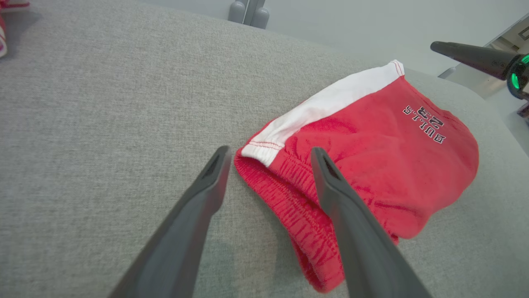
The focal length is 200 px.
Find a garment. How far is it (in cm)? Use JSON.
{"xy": [399, 145], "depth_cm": 21.6}
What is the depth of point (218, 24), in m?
0.229
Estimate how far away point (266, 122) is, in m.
0.178
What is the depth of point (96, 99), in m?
0.139
